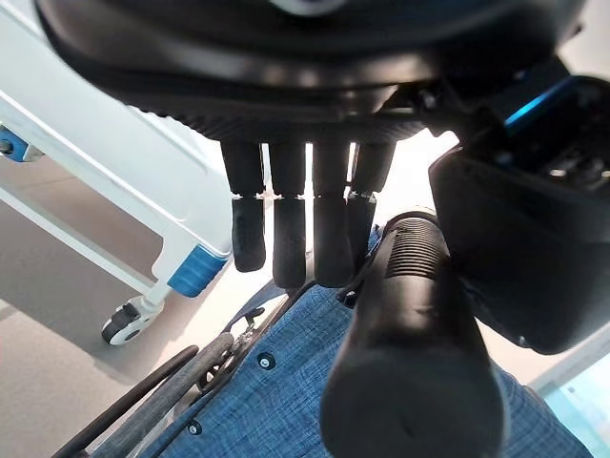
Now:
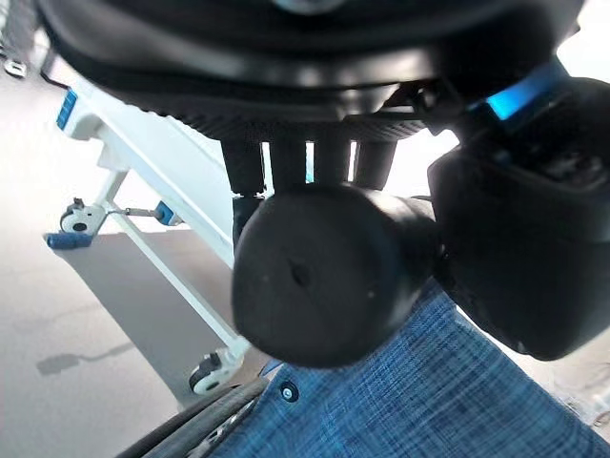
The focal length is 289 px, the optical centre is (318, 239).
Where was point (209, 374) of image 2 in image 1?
[126, 326]
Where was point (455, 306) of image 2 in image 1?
hidden
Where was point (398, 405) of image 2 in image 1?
hidden
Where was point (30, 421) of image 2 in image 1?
out of view
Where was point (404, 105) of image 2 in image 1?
on the gripper
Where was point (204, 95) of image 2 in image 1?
on the gripper
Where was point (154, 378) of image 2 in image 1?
[55, 340]
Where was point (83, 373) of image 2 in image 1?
out of view
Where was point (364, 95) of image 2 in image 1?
on the gripper
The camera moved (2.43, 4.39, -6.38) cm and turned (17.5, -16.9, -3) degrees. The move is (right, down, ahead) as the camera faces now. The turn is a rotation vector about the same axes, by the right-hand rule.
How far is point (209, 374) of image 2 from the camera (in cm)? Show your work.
Same point in image 1: (126, 326)
Lens distortion: small
Corrected for the turn = (126, 326) rotated by (-17.5, 16.9, 3) degrees = (209, 405)
Parallax in y = 405 - 374 = 31 px
Pixels from centre = 405 - 239 = 166 px
Depth = (focal length · move down - pixels from centre · move ahead) / parallax = (289 · 4.39 - 166 · (-6.38)) / 31 = (1268.71 - (-1059.08)) / 31 = 2327.79 / 31 = 75.1 cm
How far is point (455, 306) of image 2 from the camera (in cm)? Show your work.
Same point in image 1: hidden, so can't triangulate
Depth by eye ≈ 14.8 cm
